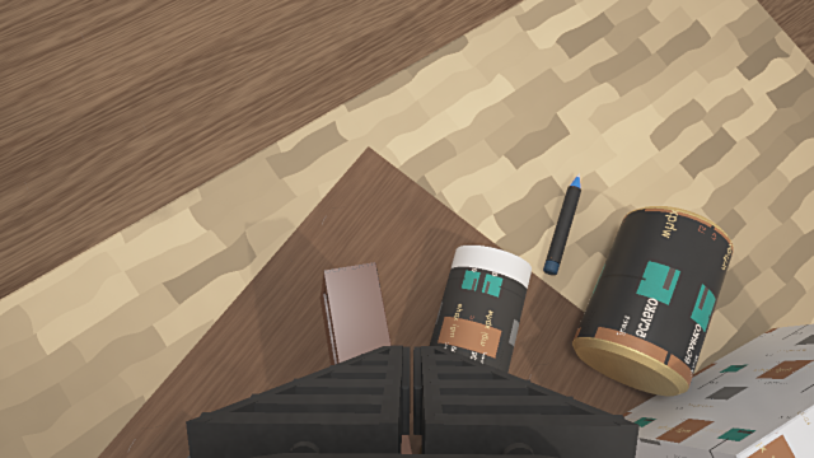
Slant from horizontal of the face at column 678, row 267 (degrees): 16 degrees
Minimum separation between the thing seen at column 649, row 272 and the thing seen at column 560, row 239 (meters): 0.028 m
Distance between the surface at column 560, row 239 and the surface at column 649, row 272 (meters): 0.073 m
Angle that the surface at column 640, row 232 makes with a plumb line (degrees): 27 degrees
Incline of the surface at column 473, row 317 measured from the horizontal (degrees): 22 degrees
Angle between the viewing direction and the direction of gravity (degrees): 18 degrees
